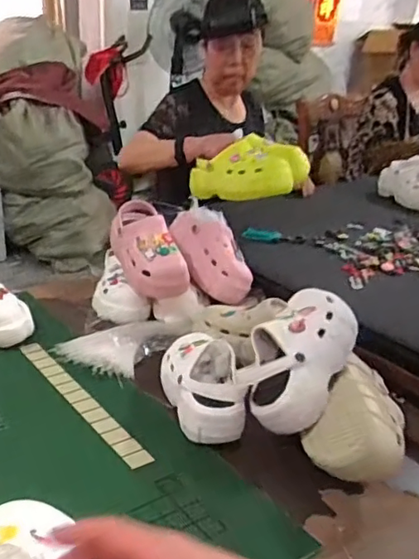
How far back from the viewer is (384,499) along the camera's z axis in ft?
2.412

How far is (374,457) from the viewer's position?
0.703 metres

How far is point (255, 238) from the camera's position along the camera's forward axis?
1.451m

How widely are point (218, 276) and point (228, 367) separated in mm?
354

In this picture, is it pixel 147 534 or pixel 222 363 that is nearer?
pixel 147 534

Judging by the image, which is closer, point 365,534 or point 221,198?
point 365,534

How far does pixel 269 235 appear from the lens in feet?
4.796

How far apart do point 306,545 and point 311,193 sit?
4.663ft

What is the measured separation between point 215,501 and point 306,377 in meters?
0.228

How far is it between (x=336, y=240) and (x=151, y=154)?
22.47 inches

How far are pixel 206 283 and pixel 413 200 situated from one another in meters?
1.017

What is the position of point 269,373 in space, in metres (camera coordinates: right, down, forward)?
(0.087, 0.141, 0.825)

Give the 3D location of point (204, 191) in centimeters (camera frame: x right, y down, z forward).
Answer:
(-1.9, -21.2, 147.7)

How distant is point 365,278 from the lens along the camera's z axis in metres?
1.247

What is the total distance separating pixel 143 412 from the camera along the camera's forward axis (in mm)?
876

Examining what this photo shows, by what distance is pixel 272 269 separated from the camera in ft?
4.478

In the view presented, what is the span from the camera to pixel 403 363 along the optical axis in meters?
1.039

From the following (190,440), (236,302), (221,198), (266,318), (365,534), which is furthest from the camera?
(221,198)

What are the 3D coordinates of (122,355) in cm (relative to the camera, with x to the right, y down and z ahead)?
(-16.2, 14.2, 100.8)

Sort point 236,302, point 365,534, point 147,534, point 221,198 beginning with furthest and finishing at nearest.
1. point 221,198
2. point 236,302
3. point 365,534
4. point 147,534

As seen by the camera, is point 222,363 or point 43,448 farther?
point 222,363

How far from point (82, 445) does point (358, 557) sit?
1.333ft

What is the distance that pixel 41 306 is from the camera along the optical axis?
46.20 inches
